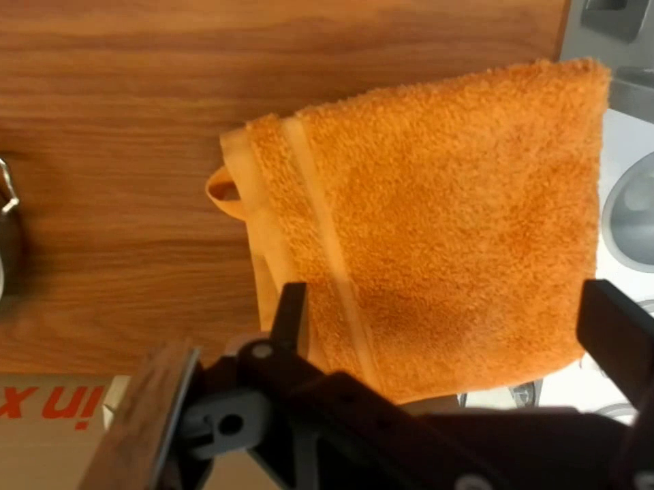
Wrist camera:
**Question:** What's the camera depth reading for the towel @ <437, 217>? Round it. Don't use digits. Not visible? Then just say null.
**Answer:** twenty-five centimetres

